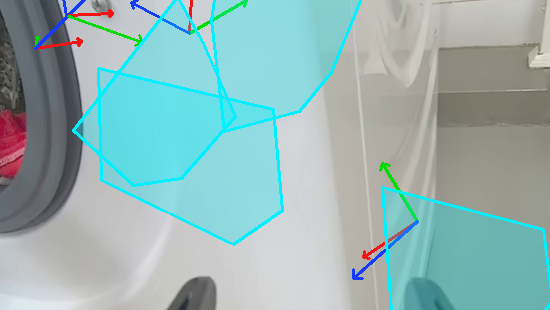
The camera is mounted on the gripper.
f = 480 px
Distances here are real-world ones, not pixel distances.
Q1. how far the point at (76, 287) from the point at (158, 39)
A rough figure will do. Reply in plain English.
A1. About 0.23 meters apart.

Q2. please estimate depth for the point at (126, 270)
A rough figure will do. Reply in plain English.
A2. It's 0.31 meters away.

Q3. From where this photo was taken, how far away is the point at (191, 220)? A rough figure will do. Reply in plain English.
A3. The depth is 0.24 meters.

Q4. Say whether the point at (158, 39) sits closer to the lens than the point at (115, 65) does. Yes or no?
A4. yes

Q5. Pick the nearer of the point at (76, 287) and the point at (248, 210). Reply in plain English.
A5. The point at (248, 210) is the nearer one.

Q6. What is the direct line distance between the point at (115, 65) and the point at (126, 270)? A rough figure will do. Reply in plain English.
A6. Roughly 0.14 meters in a straight line.

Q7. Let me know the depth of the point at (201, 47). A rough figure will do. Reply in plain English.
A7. It's about 0.18 meters away.

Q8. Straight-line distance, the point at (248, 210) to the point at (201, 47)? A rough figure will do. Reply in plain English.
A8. 0.08 meters

